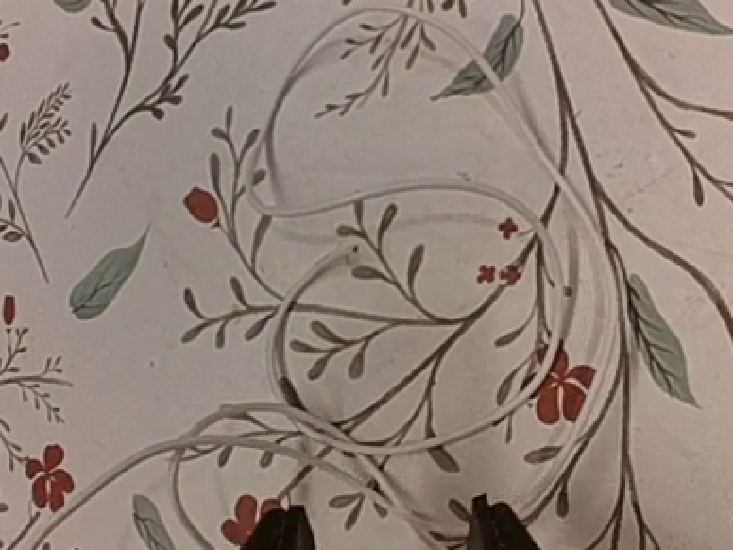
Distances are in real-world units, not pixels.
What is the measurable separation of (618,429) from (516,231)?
0.150 feet

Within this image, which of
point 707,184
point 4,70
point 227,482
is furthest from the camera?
point 4,70

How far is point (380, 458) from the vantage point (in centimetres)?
13.2

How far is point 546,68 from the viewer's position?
0.13 m

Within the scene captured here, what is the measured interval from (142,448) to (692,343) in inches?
4.97

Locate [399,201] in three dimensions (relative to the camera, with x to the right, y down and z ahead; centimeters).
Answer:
(0.7, -1.6, 13.8)

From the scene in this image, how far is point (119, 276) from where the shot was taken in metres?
0.16

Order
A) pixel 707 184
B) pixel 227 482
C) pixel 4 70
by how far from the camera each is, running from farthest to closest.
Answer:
pixel 4 70 → pixel 227 482 → pixel 707 184

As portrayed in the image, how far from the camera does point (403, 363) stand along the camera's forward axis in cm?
13.3

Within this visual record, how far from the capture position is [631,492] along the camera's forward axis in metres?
0.12

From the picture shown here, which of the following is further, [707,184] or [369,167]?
[369,167]

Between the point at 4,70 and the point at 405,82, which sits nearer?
the point at 405,82

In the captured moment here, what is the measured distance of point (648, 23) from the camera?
0.13m

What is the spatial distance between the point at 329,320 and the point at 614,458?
66 mm

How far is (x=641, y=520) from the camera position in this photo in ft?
0.38

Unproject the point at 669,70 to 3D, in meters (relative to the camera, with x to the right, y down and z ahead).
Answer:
(0.066, -0.043, 0.125)

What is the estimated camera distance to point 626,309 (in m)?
0.12

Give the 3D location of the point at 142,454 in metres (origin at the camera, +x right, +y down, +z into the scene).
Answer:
(-0.054, 0.045, 0.148)

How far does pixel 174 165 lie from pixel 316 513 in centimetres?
9.0

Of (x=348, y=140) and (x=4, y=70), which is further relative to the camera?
(x=4, y=70)

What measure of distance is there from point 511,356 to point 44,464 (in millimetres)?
125

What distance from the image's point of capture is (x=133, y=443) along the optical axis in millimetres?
149

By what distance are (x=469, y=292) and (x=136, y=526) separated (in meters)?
0.10
